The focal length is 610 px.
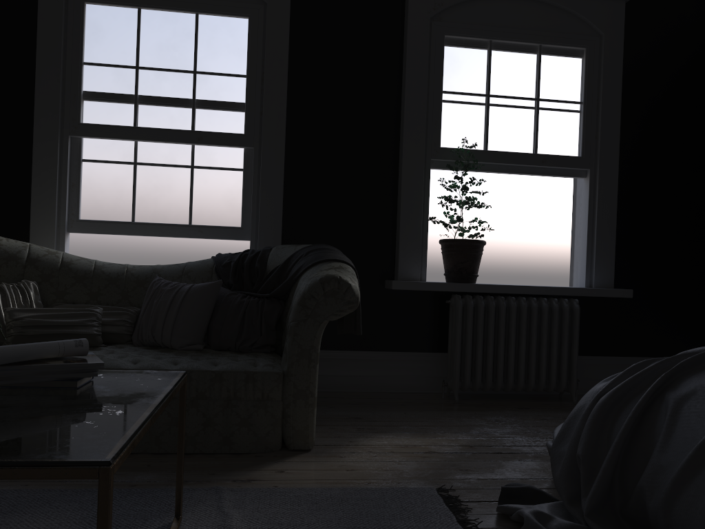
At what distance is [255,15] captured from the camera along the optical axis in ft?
15.5

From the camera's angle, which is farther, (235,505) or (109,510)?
(235,505)

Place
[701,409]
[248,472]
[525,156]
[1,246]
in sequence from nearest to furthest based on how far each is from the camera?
[701,409] < [248,472] < [1,246] < [525,156]

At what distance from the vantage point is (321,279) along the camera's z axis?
3.25 meters

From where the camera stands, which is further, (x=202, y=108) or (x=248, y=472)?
(x=202, y=108)

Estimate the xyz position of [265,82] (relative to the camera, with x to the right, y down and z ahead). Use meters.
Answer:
(-0.67, -1.50, 4.71)

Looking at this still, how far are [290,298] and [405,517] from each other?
5.50 ft

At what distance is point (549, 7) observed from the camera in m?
5.05

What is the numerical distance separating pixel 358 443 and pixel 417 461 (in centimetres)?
42

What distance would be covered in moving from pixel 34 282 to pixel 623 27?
4.93 meters

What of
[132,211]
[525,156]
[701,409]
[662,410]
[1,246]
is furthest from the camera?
[525,156]

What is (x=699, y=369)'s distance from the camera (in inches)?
93.7

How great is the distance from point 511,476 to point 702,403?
1.06 metres

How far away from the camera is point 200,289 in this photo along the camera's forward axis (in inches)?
149

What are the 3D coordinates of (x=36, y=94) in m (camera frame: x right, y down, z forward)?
(-2.32, -1.34, 4.49)

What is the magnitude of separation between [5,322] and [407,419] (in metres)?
2.51

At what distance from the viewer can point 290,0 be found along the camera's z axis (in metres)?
4.87

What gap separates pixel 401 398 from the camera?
186 inches

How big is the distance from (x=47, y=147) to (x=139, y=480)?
9.48 ft

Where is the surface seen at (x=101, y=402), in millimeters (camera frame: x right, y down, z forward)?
(-700, 351, 1703)

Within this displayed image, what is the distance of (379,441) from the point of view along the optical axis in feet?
11.4

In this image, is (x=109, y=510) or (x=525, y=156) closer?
(x=109, y=510)

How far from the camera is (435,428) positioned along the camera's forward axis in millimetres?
3849
